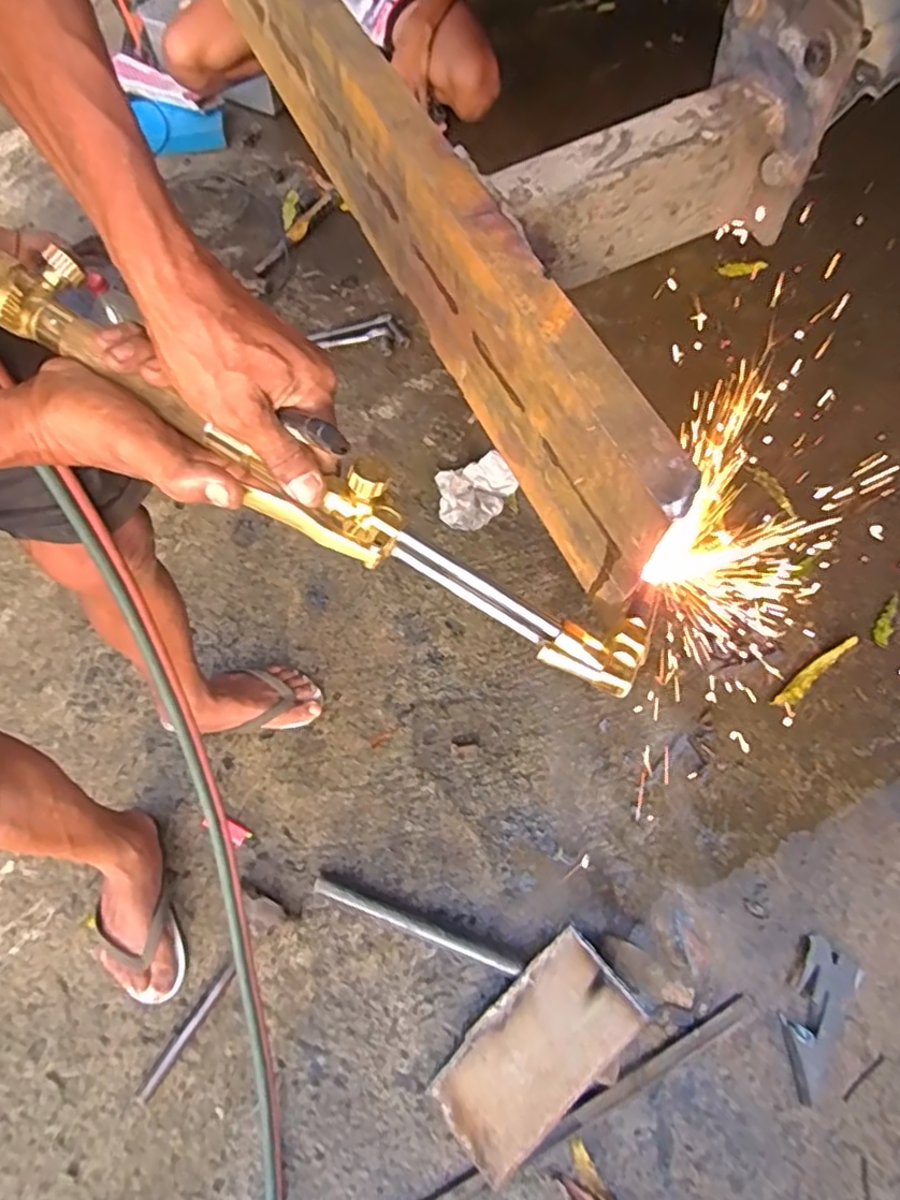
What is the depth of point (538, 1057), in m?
0.821
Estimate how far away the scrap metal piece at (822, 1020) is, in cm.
87.1
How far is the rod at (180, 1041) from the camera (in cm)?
88.8
